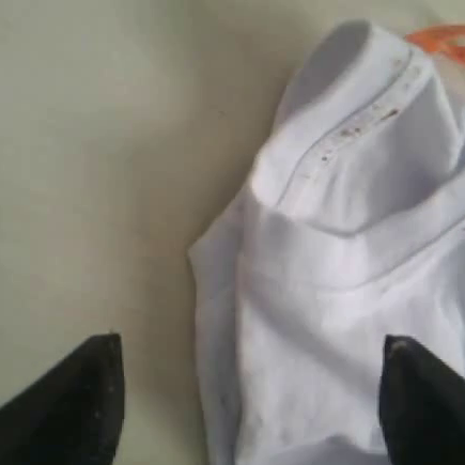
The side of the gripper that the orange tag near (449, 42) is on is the right.
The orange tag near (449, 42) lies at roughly twenty-one centimetres from the camera.
